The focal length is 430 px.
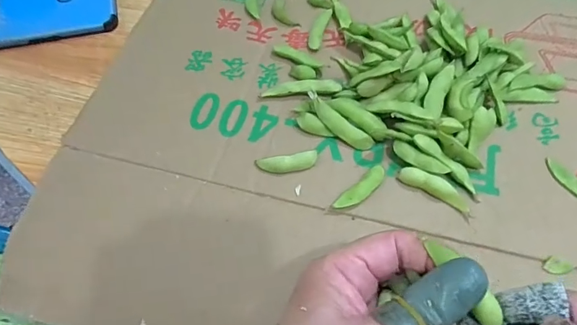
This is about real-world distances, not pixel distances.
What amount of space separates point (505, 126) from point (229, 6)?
25.2 centimetres

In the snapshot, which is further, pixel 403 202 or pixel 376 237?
pixel 403 202

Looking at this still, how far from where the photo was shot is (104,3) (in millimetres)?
384

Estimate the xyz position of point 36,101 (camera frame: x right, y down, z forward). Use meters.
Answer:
(-0.206, -0.050, 0.354)

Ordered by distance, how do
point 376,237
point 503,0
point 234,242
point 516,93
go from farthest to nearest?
1. point 503,0
2. point 516,93
3. point 234,242
4. point 376,237

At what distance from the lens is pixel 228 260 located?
0.282 meters

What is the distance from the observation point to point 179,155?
12.51 inches

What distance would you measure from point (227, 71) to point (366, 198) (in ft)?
0.509

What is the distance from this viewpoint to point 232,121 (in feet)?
1.085

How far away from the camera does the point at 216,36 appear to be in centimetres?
37.4

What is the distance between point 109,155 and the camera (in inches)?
12.55

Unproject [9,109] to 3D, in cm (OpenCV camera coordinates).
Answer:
(-22.6, -4.3, 35.0)

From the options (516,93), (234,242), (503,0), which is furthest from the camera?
(503,0)

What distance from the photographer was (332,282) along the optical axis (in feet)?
0.657

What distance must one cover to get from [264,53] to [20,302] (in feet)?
0.819

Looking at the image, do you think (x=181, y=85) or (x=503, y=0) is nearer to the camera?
(x=181, y=85)

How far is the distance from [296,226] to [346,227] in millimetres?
33

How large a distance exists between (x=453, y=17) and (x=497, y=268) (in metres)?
0.202

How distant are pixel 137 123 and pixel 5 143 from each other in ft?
0.346

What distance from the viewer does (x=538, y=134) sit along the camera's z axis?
31.6 centimetres

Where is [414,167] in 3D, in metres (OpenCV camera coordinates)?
(0.086, 0.003, 0.296)

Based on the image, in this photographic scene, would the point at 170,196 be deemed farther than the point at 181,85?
No

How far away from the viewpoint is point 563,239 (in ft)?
0.918
